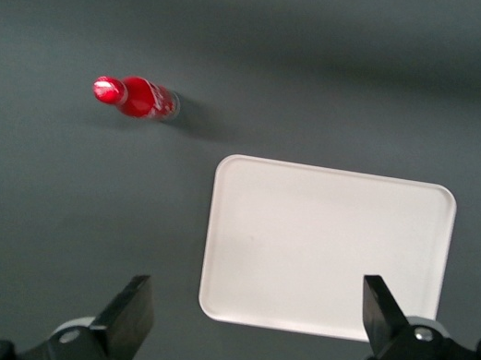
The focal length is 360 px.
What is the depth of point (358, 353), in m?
0.578
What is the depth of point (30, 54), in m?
0.544
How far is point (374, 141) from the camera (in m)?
0.561
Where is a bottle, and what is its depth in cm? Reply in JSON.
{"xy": [136, 96], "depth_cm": 42.1}
